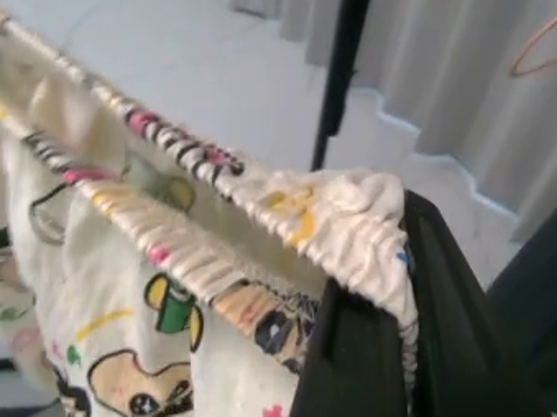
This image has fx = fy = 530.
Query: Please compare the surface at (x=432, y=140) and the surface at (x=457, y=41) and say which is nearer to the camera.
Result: surface at (x=457, y=41)
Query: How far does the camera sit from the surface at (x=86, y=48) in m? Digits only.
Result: 1.83
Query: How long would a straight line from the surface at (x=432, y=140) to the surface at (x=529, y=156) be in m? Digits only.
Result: 0.32
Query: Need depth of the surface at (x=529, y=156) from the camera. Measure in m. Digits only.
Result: 1.38
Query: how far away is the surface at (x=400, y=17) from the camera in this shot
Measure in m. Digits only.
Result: 1.58
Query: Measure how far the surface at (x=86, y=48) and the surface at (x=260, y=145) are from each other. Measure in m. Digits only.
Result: 0.70
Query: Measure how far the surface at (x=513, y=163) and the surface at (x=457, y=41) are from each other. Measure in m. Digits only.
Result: 0.37
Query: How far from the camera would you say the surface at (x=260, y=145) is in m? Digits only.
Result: 1.61
